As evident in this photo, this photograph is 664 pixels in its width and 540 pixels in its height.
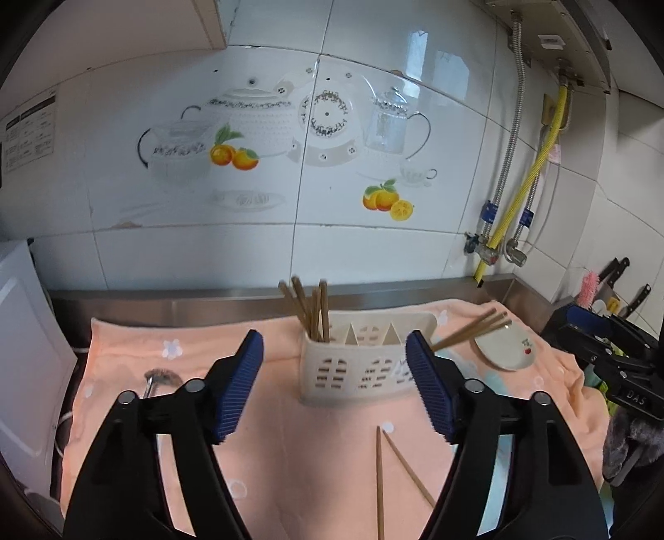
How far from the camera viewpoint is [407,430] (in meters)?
0.328

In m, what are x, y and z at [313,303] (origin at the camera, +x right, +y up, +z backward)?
(-0.020, -0.032, -0.233)

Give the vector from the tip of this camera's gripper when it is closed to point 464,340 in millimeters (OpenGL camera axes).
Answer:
(179, -64, -178)

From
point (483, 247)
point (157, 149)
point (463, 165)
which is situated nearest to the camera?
point (157, 149)

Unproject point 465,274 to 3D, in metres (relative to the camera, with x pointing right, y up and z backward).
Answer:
(0.316, -0.015, -0.563)

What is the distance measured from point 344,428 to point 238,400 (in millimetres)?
305

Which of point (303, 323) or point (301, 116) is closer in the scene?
point (303, 323)

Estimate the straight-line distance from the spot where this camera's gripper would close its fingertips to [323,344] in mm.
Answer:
163

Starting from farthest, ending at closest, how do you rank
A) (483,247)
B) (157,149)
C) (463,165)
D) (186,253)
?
1. (483,247)
2. (463,165)
3. (186,253)
4. (157,149)

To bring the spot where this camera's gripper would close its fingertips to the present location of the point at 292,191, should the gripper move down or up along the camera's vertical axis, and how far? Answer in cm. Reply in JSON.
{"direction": "up", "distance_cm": 14.2}

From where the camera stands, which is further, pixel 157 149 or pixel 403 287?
pixel 403 287

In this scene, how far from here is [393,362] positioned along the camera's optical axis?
0.318 m

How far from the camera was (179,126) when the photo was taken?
24.3 centimetres

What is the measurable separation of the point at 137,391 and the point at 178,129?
0.375m

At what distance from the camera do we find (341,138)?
32.3cm

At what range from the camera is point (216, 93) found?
0.238m

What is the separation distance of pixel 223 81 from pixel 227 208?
176 mm

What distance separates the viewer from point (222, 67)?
0.221 metres

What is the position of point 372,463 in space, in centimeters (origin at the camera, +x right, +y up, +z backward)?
(5.2, -26.9, -27.4)

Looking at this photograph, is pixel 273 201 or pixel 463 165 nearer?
pixel 273 201

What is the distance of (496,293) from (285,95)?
2.284 ft

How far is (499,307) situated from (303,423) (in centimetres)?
56.9

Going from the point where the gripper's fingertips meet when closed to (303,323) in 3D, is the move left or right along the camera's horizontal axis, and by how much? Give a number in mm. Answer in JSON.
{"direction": "left", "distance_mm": 33}

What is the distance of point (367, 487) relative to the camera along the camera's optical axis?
0.241m

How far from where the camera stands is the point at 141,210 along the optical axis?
27.7 centimetres

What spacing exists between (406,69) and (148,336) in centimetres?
59.4

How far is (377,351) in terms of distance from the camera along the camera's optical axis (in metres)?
0.297
